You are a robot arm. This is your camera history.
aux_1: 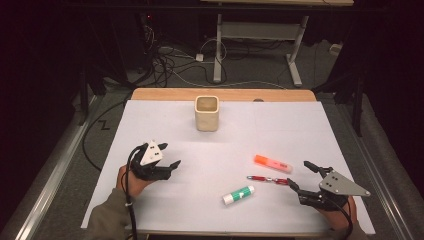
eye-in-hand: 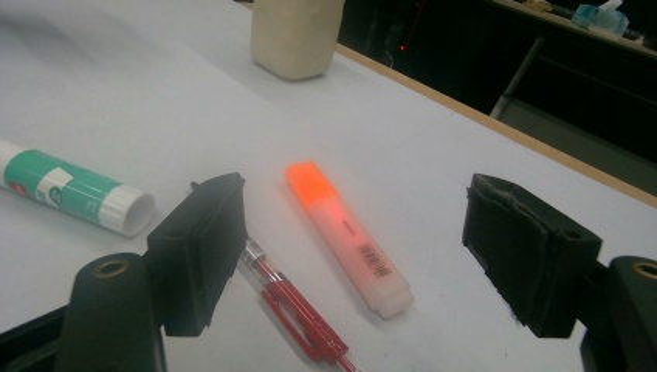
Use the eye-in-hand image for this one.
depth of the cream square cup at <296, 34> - 35.6 centimeters.
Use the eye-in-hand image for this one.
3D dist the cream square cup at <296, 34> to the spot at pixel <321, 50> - 4.2 centimeters.
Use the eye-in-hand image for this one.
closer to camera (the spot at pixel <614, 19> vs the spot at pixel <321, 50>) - The spot at pixel <321, 50>.
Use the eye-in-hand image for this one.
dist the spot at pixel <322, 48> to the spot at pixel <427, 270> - 28.5 centimeters.
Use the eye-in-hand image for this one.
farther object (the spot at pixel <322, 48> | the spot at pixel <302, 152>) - The spot at pixel <322, 48>.
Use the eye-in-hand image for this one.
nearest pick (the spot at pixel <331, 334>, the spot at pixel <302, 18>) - The spot at pixel <331, 334>.
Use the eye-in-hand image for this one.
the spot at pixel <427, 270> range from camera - 21.4 centimeters.
